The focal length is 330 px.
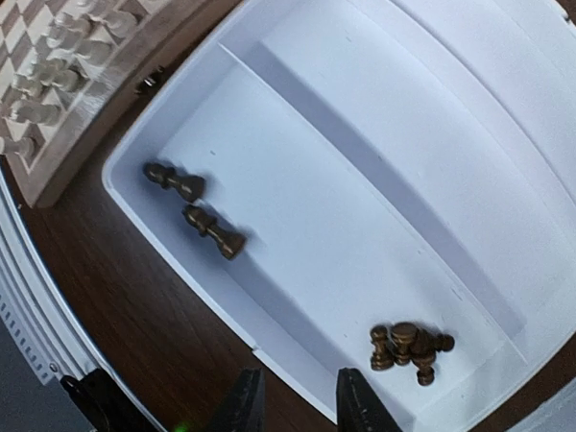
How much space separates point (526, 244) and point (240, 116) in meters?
0.198

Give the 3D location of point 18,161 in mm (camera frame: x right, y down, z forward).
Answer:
(-223, -44, 203)

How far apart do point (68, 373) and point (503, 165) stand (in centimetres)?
39.9

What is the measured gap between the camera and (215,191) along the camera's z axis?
19.8 centimetres

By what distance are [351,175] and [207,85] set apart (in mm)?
102

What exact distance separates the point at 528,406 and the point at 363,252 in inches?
7.91

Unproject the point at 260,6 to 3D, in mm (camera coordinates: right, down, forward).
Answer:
(-16, -114, 152)

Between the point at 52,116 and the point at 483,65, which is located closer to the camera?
the point at 483,65

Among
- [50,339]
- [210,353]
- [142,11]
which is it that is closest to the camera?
[142,11]

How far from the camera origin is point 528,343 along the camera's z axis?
0.158m

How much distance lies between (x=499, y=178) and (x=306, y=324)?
0.493 feet

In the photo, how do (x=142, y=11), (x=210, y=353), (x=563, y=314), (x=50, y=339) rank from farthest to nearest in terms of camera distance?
(x=50, y=339), (x=210, y=353), (x=142, y=11), (x=563, y=314)

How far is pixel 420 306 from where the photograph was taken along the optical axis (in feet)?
0.603

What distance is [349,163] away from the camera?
182mm

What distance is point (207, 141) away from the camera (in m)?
0.195

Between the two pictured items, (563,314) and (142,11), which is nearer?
(563,314)

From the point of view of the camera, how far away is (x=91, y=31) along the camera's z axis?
0.596 feet

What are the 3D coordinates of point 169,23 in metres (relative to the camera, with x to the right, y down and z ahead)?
(-0.075, -0.121, 0.172)

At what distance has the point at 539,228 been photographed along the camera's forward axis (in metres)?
0.165

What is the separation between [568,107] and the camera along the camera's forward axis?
6.00 inches

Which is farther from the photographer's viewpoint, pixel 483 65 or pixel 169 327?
pixel 169 327

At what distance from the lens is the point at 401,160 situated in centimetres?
17.7

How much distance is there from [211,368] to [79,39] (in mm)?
240
